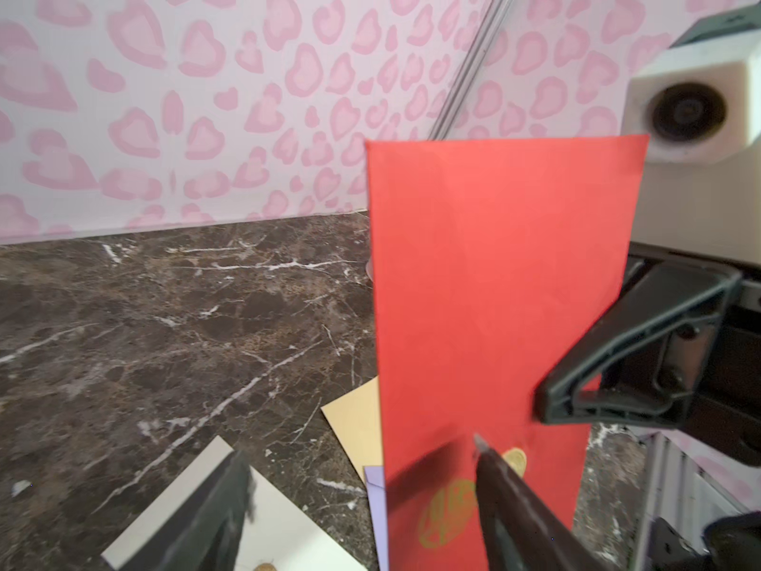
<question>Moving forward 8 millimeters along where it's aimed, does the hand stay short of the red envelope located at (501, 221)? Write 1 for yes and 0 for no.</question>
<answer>1</answer>
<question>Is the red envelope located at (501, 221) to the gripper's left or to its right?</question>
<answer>Right</answer>
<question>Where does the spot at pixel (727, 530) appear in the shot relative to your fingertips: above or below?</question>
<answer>Below</answer>
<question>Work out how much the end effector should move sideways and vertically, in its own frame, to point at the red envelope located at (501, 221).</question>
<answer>Right by 36 millimeters; up by 64 millimeters</answer>
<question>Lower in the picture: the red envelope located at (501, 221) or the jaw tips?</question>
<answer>The jaw tips</answer>
